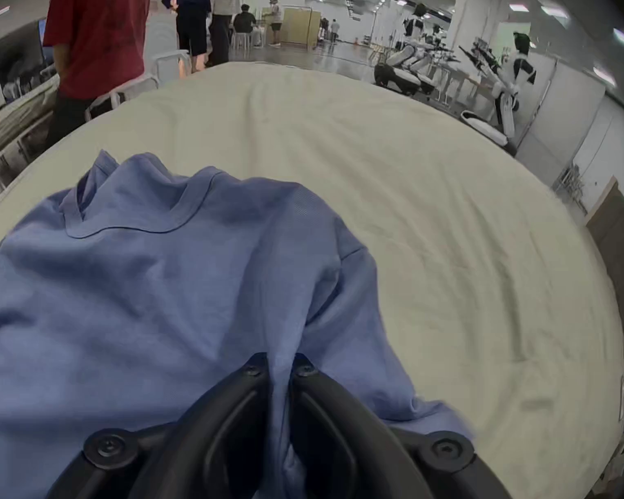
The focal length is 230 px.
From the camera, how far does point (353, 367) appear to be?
9.7 cm

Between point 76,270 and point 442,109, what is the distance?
14.309 feet

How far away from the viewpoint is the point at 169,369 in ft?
0.281

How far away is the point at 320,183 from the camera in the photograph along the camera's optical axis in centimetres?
20.6

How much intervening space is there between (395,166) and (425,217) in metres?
0.086

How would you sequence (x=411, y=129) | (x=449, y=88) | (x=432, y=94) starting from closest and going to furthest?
(x=411, y=129) < (x=449, y=88) < (x=432, y=94)

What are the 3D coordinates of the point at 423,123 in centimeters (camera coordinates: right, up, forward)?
(26.1, 28.5, 44.4)

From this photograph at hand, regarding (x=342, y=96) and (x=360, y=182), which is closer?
(x=360, y=182)

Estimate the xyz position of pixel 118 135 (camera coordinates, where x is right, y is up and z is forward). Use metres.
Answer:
(-0.263, 0.166, 0.220)

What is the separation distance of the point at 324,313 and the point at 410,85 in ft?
12.754

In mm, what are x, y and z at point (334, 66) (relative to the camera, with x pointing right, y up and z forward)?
(550, 3531, 3591)

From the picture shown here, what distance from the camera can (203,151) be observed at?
8.27 inches

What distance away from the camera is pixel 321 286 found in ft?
0.366

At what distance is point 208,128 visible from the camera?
244 mm

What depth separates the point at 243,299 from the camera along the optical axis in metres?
0.109

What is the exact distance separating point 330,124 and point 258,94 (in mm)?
166

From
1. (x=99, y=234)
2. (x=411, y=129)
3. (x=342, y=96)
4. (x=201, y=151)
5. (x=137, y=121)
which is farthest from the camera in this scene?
(x=342, y=96)

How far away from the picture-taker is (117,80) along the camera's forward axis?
478 millimetres

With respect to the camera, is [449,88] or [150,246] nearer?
[150,246]

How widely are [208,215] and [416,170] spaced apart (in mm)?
253

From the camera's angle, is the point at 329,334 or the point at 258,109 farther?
the point at 258,109

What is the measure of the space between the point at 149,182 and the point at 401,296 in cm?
19.1

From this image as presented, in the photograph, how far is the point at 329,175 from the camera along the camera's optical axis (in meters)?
0.217
